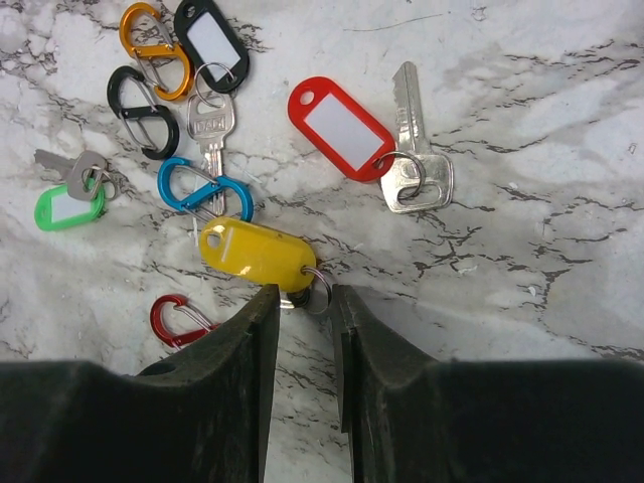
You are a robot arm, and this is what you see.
Q1. how far apart the red key tag at pixel (347, 135) and the yellow key tag at pixel (258, 254)
Reply in plain English.
A1. The distance is about 0.055 m.

Q2. how far apart the black tag at pixel (215, 44) and the silver key at pixel (404, 176)
Reply in plain English.
A2. The distance is about 0.097 m.

Q3. Would you mind estimating how wide the yellow key tag at pixel (258, 254) is? Reply in plain English.
A3. Around 0.021 m across.

Q4. In the real world, how wide is the red key tag at pixel (347, 135)? Reply in plain English.
A4. Somewhere near 0.022 m.

Q5. What is the true length of the yellow key tag at pixel (258, 254), not its size in pixels? Reply in plain English.
A5. It measures roughly 0.042 m.

Q6. Compare the silver key at pixel (404, 176) with the black tag at pixel (215, 44): which one is closer to the camera? Reply in plain English.
A6. The silver key is nearer the lens.

